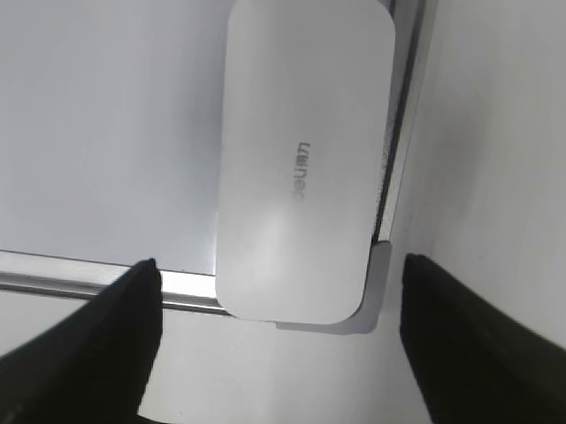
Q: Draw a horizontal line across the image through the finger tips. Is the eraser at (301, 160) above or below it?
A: Above.
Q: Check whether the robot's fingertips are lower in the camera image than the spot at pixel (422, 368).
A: No.
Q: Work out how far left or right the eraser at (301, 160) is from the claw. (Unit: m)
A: Right 0.011 m.
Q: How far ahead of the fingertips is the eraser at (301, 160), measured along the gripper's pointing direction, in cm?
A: 8.7 cm.
